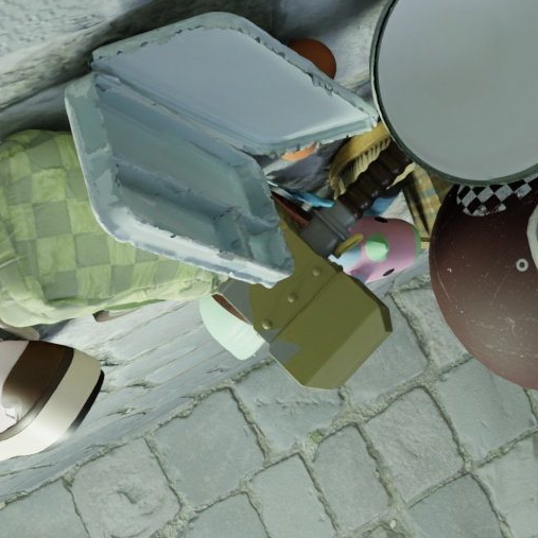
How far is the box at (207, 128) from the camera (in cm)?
55.2
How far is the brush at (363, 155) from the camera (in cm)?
93.9
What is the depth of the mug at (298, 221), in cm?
92.8
